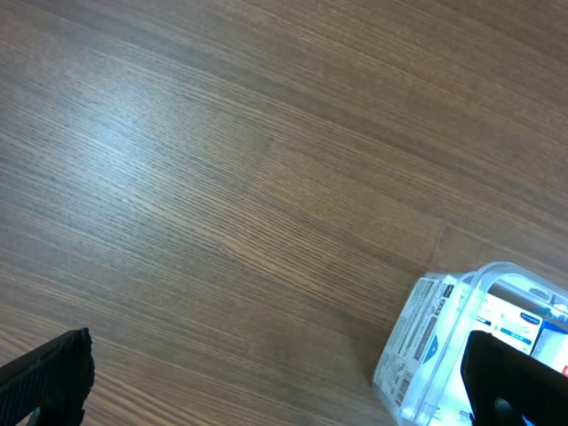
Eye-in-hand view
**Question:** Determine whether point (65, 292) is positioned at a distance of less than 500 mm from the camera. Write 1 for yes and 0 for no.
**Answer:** 1

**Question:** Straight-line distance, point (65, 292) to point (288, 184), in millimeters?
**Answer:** 190 mm

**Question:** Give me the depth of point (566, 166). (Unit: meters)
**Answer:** 0.342 m

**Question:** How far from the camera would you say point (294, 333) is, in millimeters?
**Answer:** 304 mm

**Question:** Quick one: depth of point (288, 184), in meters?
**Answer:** 0.313 m

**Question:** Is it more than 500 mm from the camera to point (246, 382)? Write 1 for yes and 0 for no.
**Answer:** 0

